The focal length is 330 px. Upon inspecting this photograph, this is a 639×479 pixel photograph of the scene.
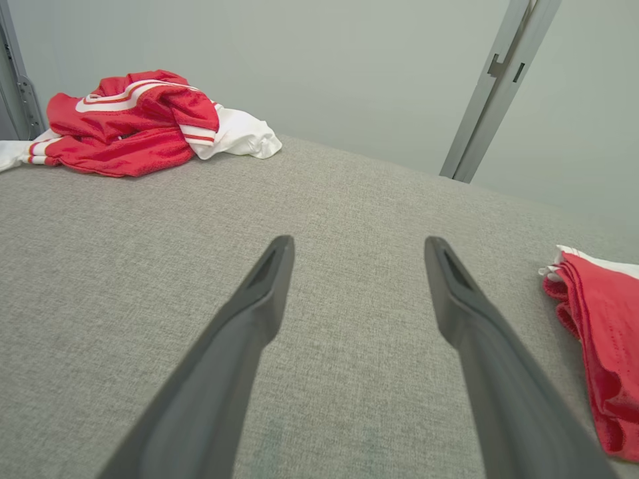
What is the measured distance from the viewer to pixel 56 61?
71.8 cm

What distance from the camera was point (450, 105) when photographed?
617mm

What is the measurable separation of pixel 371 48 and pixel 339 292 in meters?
0.543

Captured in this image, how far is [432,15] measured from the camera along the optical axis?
53.4 cm

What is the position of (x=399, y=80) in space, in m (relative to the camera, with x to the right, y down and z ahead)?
(0.157, -0.311, 0.609)

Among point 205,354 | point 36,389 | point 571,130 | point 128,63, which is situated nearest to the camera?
point 205,354

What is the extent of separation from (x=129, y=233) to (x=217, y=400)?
0.214 meters

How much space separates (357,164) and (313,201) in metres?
0.120

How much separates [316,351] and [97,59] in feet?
2.708

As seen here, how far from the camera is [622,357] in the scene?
17.5cm

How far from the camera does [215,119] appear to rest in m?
0.316

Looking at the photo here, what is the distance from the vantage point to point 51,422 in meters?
0.151

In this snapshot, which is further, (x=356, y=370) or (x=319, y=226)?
(x=319, y=226)

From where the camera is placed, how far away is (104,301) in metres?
0.197

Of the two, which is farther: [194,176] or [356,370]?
[194,176]

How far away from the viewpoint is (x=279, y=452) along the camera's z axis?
15.4 cm

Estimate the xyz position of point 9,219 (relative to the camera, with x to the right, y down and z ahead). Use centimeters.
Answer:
(-21.9, -1.4, 23.9)

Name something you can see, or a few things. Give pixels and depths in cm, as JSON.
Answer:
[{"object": "jacket", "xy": [130, 116], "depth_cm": 31.7}]
